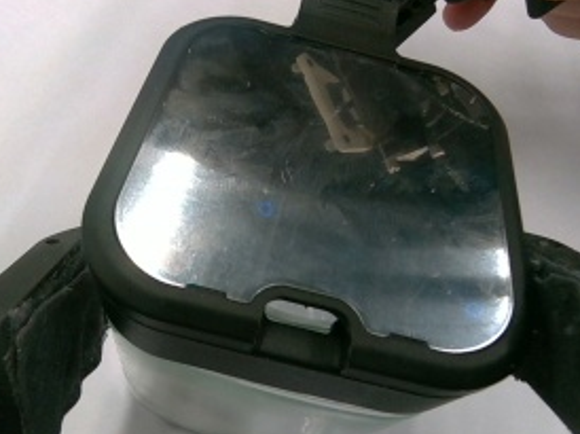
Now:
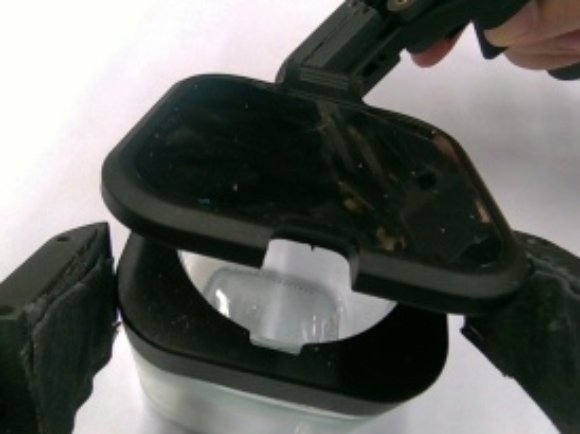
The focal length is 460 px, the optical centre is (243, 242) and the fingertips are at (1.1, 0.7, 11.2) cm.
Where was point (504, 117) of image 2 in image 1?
[535, 92]
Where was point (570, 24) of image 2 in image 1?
out of view
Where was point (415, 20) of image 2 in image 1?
out of view
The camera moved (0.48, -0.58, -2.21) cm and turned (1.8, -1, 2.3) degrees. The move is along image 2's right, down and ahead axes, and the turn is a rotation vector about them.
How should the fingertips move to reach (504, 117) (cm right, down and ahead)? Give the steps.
In image 1: (535, 92)
Lens distortion: small
With the camera's turn undone = (535, 92) rotated by (-1.8, 1, -2.3) degrees = (537, 95)
Shift in x = 537 − 504 = 33 px
Pixels from centre = 537 − 243 = 294 px
Depth = (focal length × move right − pixels from centre × move ahead) ÷ shift = (460 × 0.48 − 294 × (-2.21)) ÷ 33 = (220.8 − (-649.74)) ÷ 33 = 870.54 ÷ 33 = 26.4 cm
Right of the camera ≈ 15.2 cm
Down from the camera ≈ -7.3 cm
Offset = (right, down, depth) − fingertips = (15.2, -7.3, 26.4) − (1.1, 0.7, 11.2) = (14.1, -8.0, 15.2) cm
Would the fingertips close on that exact spot? no
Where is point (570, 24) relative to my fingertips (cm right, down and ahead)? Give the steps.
In image 1: out of view, so can't triangulate
Depth by eye ≈ 16.6 cm
Right of the camera ≈ 12.0 cm
Down from the camera ≈ -8.0 cm
Offset = (right, down, depth) − fingertips = (12.0, -8.0, 16.6) − (1.1, 0.7, 11.2) = (10.9, -8.7, 5.4) cm
Would the fingertips close on that exact spot? no
